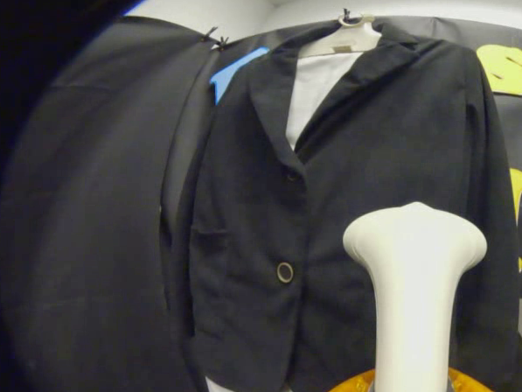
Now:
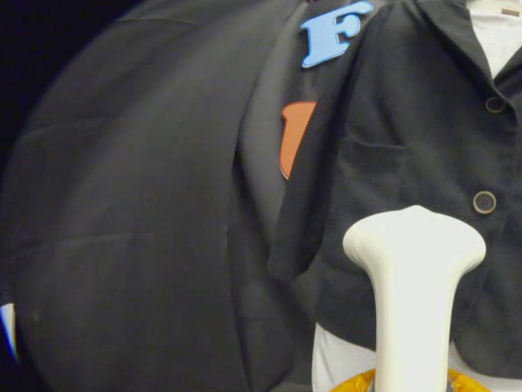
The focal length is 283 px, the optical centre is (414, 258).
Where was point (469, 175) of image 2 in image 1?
[272, 249]
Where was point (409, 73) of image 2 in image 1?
[231, 155]
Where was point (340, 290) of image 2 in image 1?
[209, 349]
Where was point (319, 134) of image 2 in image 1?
[182, 218]
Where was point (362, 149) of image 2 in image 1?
[200, 236]
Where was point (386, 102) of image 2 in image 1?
[215, 188]
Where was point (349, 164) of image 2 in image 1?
[195, 248]
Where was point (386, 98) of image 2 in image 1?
[215, 183]
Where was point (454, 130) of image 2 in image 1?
[259, 207]
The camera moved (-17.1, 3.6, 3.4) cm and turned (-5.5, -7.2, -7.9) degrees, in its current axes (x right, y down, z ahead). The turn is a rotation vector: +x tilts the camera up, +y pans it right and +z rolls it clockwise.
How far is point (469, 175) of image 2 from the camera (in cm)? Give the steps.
In image 1: (272, 249)
Lens distortion: too large to triangulate
Depth ≈ 26.4 cm
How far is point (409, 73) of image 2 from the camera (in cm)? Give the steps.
In image 1: (231, 155)
Lens distortion: too large to triangulate
Depth ≈ 25.8 cm
